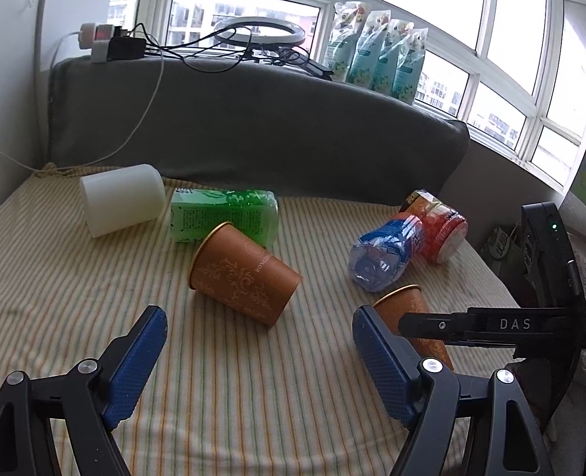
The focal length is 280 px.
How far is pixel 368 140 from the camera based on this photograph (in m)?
0.48

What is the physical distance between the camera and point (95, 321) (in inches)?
7.56

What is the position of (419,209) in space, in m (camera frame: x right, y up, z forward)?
(0.192, 0.042, 0.390)

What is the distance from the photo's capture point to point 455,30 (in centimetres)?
98.9

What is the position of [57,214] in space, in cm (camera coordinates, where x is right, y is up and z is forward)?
(-31.5, 3.2, 27.7)

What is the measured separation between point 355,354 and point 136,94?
1.530ft

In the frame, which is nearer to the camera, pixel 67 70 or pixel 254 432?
pixel 254 432

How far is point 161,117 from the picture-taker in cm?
38.2

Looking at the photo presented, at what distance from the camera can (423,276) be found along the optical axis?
36.6cm

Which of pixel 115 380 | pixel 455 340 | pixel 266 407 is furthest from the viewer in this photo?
pixel 266 407

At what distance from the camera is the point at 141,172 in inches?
11.10

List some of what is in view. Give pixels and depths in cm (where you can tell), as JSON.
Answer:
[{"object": "green plastic bottle", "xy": [225, 215]}, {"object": "white cylinder", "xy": [122, 199], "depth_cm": 26.1}]

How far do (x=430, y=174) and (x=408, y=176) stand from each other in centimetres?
6.1

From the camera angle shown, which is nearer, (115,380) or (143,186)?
(115,380)

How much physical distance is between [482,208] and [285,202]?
1.857 feet

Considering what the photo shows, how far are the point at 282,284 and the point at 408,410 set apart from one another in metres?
0.17

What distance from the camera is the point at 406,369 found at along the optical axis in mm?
74

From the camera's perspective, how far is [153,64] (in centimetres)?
33.6
